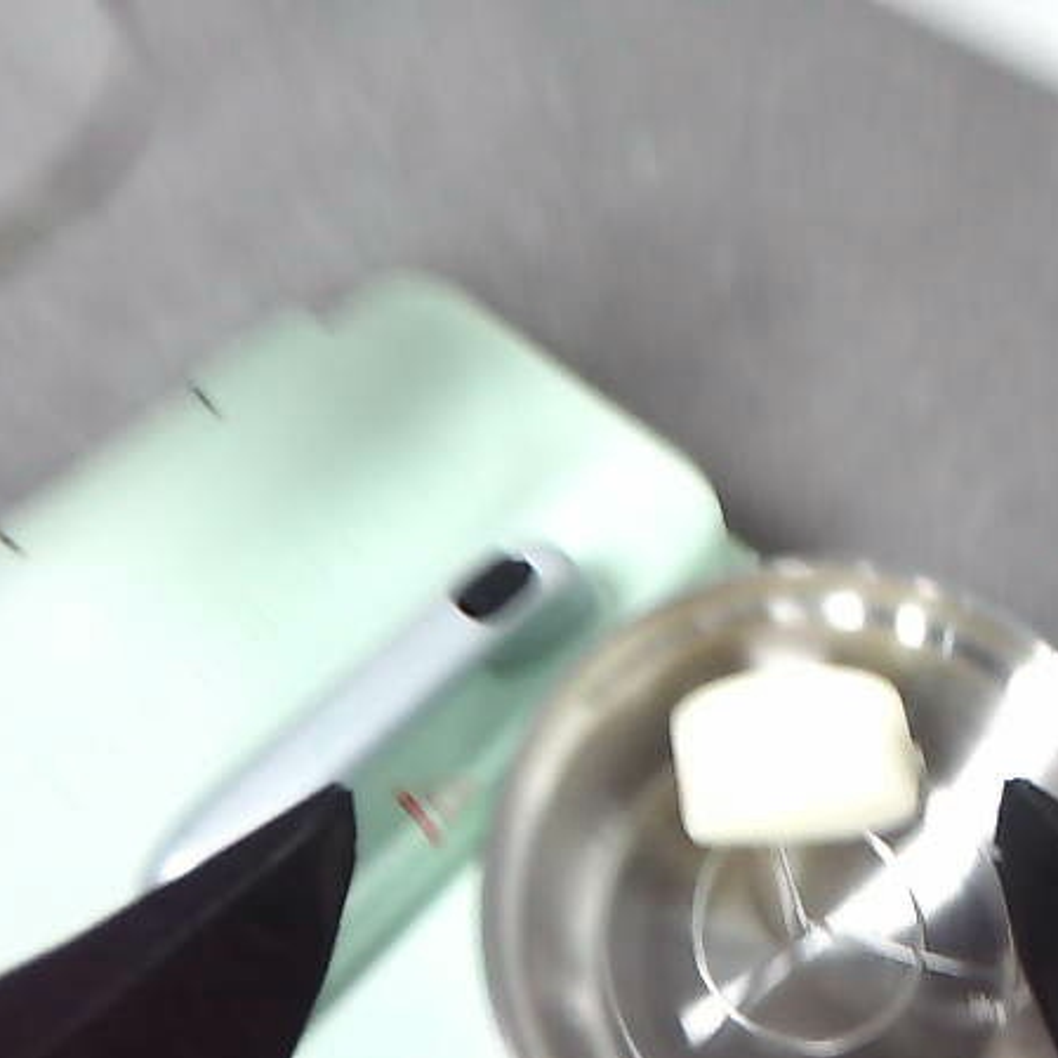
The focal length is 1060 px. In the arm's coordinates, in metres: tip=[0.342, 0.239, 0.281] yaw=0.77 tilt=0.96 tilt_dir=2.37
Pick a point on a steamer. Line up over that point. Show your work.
Steamer: at (844, 896)
Going straight down, the gripper lands at: (700, 1052)
Error right in the image ~ 0.038 m
Error up in the image ~ 0.038 m
Image right, in the arm's axes = (cos(yaw), sin(yaw)) = (cos(0.77), sin(0.77)) = (0.718, 0.696)
Image up, in the arm's axes = (-sin(yaw), cos(yaw)) = (-0.696, 0.718)
Move = error right * image right + error up * image up = 0.038 * (0.718, 0.696) + 0.038 * (-0.696, 0.718) = (0.001, 0.054) m
Target = tip + move = (0.342, 0.239) + (0.001, 0.054) = (0.343, 0.293) m
Distance to move = sqrt(0.001**2 + 0.054**2) = 0.054 m
Lined up before moving (within 0.02 m)? 0.054 >= 0.02, so no
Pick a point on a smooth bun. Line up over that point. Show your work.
Smooth bun: at (797, 750)
Going straight down, the gripper lands at: (700, 1052)
Error right in the image ~ 0.025 m
Error up in the image ~ 0.061 m
Image right, in the arm's axes = (cos(yaw), sin(yaw)) = (cos(0.77), sin(0.77)) = (0.718, 0.696)
Image up, in the arm's axes = (-sin(yaw), cos(yaw)) = (-0.696, 0.718)
Move = error right * image right + error up * image up = 0.025 * (0.718, 0.696) + 0.061 * (-0.696, 0.718) = (-0.025, 0.061) m
Target = tip + move = (0.342, 0.239) + (-0.025, 0.061) = (0.317, 0.300) m
Distance to move = sqrt((-0.025)**2 + 0.061**2) = 0.066 m
Lined up before moving (within 0.02 m)? 0.066 >= 0.02, so no
